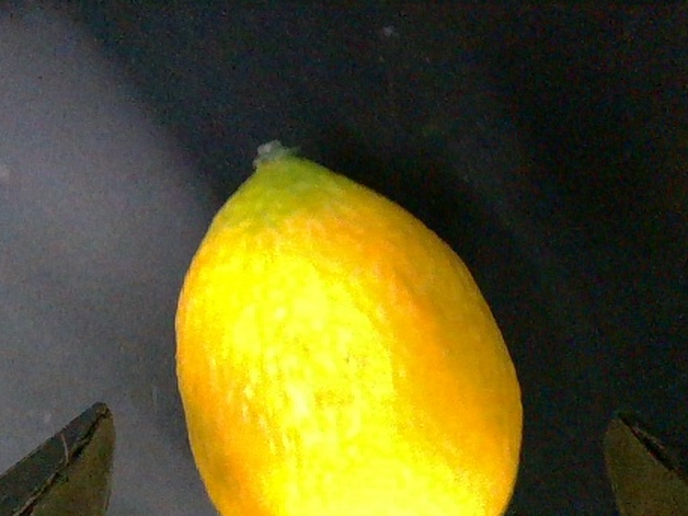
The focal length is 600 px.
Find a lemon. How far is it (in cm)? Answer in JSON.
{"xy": [347, 377], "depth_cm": 9.0}
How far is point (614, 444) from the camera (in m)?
0.099
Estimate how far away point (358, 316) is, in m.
0.091
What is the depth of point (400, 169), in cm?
15.1
